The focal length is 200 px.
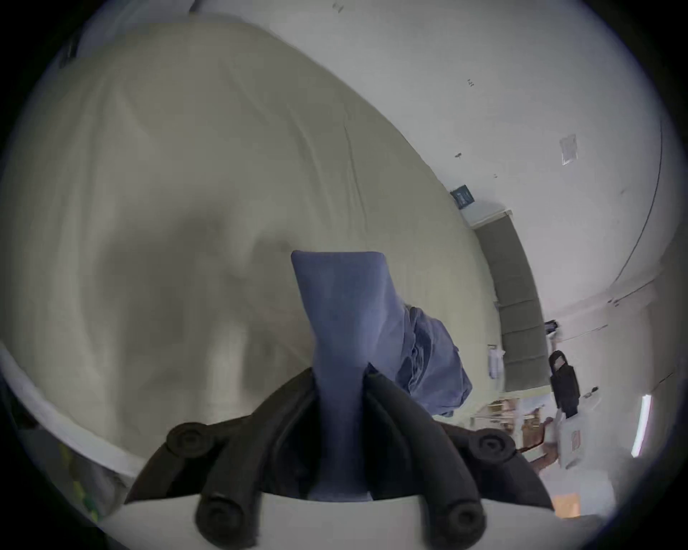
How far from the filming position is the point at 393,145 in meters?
0.624

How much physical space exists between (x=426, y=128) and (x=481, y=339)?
3.333ft

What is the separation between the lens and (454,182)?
1.057m

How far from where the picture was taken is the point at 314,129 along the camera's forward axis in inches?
12.46

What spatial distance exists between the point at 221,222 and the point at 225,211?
0.56 inches

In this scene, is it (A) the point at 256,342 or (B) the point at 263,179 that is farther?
(B) the point at 263,179

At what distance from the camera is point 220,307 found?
0.153m

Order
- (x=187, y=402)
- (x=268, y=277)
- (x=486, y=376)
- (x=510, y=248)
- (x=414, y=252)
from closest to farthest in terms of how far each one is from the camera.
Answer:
(x=187, y=402), (x=268, y=277), (x=414, y=252), (x=486, y=376), (x=510, y=248)

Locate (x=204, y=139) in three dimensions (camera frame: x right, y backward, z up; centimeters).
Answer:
(-16.7, -16.8, 16.3)

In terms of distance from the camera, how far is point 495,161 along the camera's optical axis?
0.849 m

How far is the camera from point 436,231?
58.6cm

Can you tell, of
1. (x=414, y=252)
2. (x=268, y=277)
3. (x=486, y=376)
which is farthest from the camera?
(x=486, y=376)

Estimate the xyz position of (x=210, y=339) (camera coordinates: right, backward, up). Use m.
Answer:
(-0.111, -0.139, -0.052)

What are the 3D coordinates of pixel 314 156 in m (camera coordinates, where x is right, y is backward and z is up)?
(-0.049, -0.291, 0.194)

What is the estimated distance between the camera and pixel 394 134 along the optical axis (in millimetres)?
726

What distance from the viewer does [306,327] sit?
203 mm

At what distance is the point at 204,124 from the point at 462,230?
1.084 metres

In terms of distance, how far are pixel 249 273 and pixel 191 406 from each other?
13.2 centimetres

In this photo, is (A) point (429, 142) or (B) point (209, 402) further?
(A) point (429, 142)

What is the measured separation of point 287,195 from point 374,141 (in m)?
0.429

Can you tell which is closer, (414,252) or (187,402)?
(187,402)

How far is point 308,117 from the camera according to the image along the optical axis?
0.318m

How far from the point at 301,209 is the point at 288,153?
0.323ft
